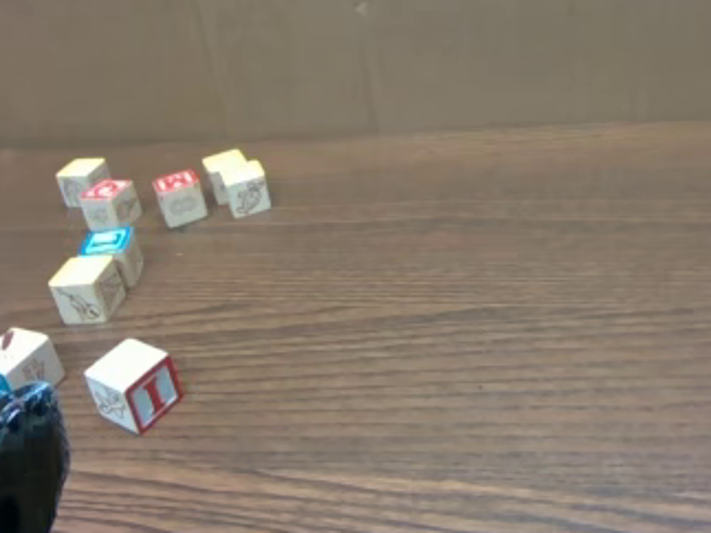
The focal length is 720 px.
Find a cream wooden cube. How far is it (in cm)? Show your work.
Location: (86, 289)
Edge pixels: (76, 259), (100, 323)
Apparent span = √((100 − 76)² + (323 − 259)²) = 68 px
Physical span ≈ 4.3 cm
Depth = focal length × physical span / apparent span = 720 × 4.3 / 68 = 45.5 cm
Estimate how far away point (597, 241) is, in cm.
45.7
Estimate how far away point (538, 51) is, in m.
0.596
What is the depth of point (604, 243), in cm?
45.4
